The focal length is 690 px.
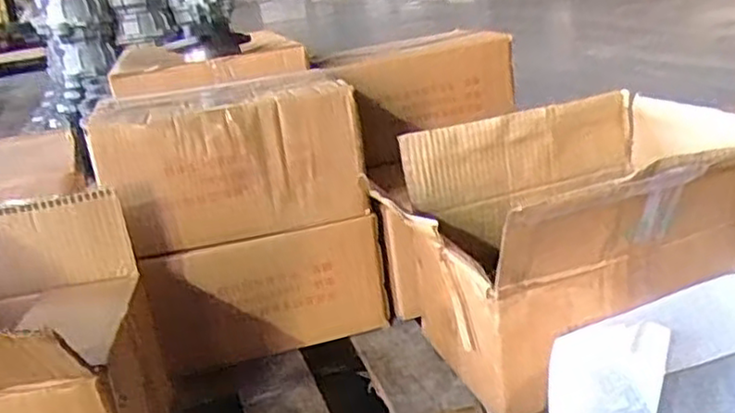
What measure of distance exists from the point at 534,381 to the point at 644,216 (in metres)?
0.20

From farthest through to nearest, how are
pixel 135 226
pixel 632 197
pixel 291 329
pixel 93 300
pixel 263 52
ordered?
pixel 263 52, pixel 291 329, pixel 135 226, pixel 93 300, pixel 632 197

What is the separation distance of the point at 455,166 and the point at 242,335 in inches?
13.52

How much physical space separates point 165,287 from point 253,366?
0.16 meters

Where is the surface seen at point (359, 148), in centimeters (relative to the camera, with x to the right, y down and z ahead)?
(-1.0, -7.2, 85.5)

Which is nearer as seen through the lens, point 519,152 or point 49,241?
point 49,241

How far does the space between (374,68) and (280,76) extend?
155 millimetres

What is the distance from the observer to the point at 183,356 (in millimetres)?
856

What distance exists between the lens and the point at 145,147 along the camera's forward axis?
2.549ft

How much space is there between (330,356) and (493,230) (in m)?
0.37

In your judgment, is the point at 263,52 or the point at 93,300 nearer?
the point at 93,300

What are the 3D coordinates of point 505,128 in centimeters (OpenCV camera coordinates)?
(16.8, -9.5, 83.3)

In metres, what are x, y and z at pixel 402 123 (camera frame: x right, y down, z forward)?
(0.055, -0.130, 1.079)

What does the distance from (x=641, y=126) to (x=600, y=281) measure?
0.28 m

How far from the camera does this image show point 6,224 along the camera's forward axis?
715 mm

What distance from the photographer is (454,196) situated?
2.761 ft

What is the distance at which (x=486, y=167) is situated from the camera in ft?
2.76

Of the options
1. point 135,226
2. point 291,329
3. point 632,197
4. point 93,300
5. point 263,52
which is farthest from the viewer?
point 263,52

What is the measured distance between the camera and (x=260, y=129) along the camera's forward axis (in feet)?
2.66

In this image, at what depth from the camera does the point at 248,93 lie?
2.891ft

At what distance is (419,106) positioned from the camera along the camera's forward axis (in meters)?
1.08

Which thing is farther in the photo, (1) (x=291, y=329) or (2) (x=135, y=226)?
(1) (x=291, y=329)

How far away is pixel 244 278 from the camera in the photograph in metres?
0.85
